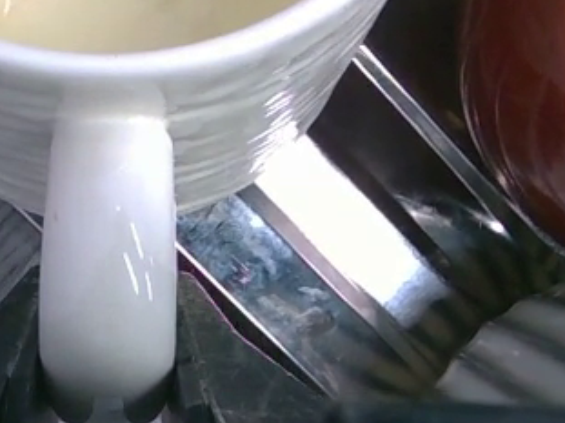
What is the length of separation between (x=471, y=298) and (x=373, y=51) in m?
0.072

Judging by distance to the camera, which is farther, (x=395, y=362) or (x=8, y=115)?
(x=395, y=362)

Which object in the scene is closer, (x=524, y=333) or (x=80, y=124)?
(x=80, y=124)

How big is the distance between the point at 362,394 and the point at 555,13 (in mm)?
121

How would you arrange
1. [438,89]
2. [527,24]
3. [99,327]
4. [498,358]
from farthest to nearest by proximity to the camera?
[438,89]
[498,358]
[527,24]
[99,327]

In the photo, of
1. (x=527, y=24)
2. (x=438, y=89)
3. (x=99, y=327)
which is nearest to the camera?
(x=99, y=327)

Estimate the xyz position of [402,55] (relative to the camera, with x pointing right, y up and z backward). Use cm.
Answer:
(2.9, 4.0, -20.9)

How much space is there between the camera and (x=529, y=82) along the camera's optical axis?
145mm

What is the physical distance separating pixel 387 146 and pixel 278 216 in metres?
0.034

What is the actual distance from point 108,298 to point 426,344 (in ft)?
0.468

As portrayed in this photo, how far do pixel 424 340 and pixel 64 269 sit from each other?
0.144 meters

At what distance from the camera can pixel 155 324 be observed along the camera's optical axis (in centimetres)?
9.8

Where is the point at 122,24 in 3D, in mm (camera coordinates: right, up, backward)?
(-28, 33, -134)

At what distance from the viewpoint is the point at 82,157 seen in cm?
9.9

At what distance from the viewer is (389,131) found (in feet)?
0.695

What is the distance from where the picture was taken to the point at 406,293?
22.0cm

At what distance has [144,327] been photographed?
0.097m

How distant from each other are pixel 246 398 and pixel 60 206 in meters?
0.034

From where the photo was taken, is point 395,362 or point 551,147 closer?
point 551,147

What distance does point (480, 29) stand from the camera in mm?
168

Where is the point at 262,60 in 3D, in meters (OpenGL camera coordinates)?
(-0.003, 0.018, -0.095)

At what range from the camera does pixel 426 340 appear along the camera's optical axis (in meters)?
0.223

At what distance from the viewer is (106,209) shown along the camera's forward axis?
9.8cm
